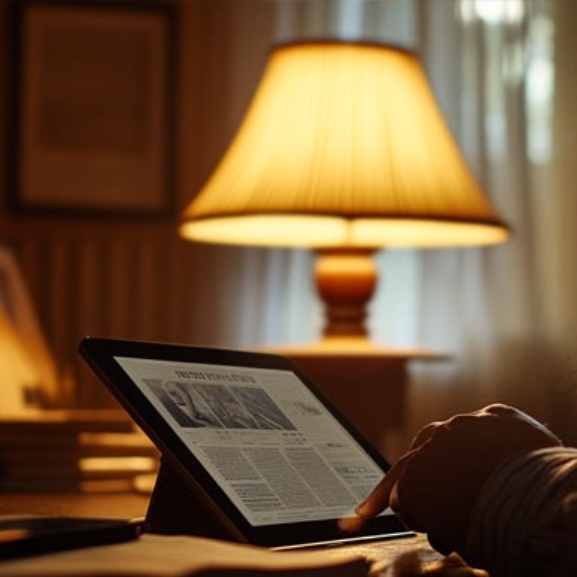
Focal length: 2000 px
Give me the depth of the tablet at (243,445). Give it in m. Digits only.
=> 1.30
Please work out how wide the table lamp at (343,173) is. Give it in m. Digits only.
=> 0.37
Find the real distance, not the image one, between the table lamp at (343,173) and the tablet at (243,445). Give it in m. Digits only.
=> 1.09
